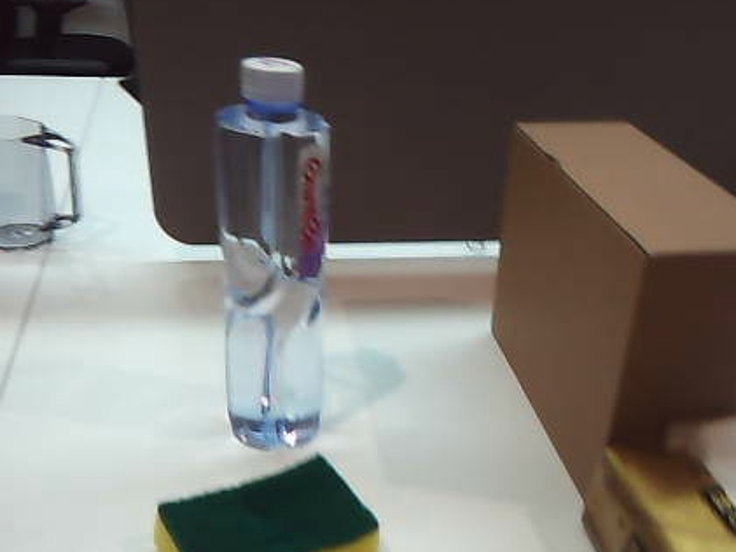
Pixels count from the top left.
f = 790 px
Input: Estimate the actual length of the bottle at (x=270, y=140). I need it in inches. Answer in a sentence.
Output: The real-world length of the bottle at (x=270, y=140) comes to approximately 9.4 in.
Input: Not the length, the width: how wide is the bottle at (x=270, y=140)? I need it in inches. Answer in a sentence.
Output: Edge to edge, the bottle at (x=270, y=140) spans 2.2 in.
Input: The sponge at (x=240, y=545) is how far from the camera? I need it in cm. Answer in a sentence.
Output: The sponge at (x=240, y=545) sits 41.5 cm from the camera.
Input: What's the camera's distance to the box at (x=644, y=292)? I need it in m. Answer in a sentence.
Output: The box at (x=644, y=292) is at a depth of 0.413 m.
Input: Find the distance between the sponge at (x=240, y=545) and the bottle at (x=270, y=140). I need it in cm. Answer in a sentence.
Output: A straight line from the sponge at (x=240, y=545) to the bottle at (x=270, y=140) would be 21.4 cm long.
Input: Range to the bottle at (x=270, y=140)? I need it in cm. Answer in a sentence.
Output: Looking through the camera, the bottle at (x=270, y=140) is about 41.8 cm away.
